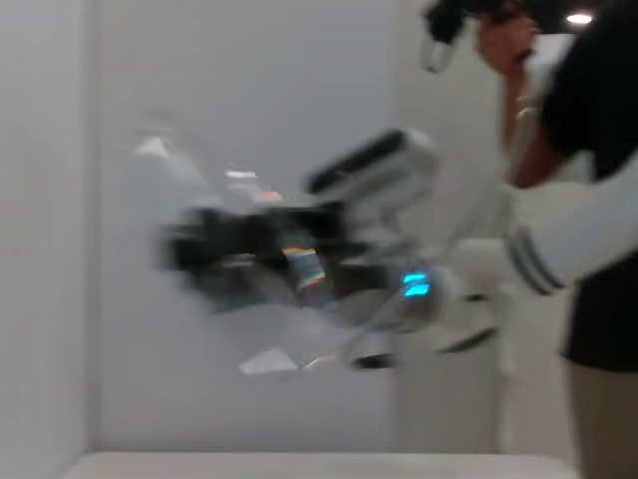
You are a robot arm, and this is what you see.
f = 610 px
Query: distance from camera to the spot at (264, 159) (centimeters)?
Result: 78.6 cm
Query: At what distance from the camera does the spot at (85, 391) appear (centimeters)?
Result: 80.0 cm
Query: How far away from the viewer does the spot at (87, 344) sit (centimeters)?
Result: 79.4 cm
